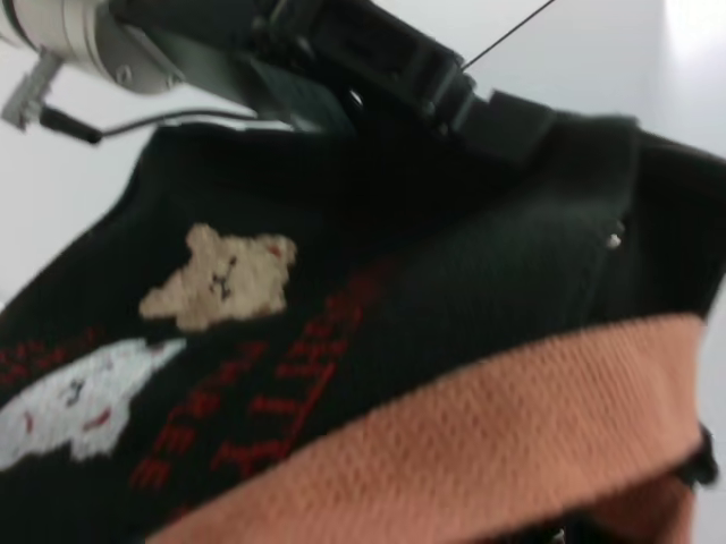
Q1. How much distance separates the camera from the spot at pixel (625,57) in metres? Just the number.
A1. 0.734

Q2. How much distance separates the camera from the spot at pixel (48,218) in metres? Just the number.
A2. 0.698

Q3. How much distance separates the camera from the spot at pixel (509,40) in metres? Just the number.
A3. 0.774

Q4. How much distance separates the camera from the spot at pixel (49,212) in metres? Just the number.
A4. 0.697

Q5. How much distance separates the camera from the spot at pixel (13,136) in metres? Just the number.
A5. 0.652

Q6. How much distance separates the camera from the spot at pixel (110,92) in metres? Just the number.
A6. 0.678

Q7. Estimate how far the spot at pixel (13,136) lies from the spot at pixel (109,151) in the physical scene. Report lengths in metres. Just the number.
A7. 0.087

